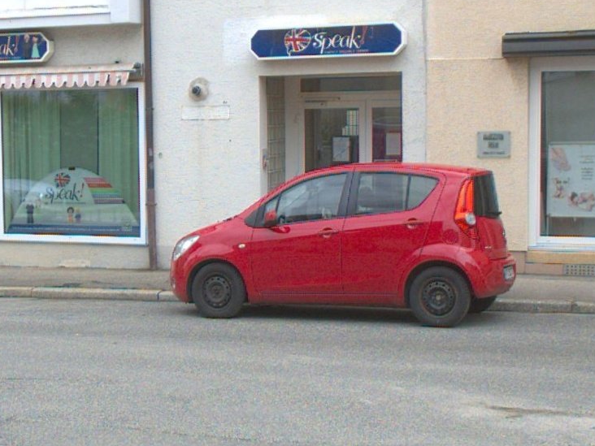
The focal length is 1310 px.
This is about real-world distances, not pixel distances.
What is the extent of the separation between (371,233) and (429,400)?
166 inches

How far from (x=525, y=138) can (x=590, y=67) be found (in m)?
1.11

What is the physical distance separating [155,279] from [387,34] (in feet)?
14.0

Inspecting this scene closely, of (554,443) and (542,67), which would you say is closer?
(554,443)

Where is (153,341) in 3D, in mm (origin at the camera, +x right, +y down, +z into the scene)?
(-1345, 1063, 12255)

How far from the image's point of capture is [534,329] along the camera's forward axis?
43.2 ft

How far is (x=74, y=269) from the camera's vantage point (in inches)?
729

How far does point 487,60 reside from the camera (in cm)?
1658

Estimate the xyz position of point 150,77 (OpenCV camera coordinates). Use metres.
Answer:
(-2.00, -1.91, 17.94)

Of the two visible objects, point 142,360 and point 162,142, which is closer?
point 142,360

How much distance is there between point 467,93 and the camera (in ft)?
54.8

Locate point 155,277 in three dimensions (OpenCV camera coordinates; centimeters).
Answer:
(-189, 69, 1749)

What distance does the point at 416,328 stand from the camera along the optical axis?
523 inches

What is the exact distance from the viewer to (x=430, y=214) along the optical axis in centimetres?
1333

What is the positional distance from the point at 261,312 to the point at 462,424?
6308 mm

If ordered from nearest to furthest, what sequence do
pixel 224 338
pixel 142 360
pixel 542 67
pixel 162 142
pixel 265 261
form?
pixel 142 360 → pixel 224 338 → pixel 265 261 → pixel 542 67 → pixel 162 142

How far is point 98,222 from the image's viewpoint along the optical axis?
18485 millimetres

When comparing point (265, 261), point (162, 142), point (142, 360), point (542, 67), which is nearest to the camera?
point (142, 360)

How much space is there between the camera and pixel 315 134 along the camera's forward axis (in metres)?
20.3

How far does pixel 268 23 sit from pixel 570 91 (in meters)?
3.90

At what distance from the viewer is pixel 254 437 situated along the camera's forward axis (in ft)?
27.3

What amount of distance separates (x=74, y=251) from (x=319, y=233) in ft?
19.6

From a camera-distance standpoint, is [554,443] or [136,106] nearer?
[554,443]
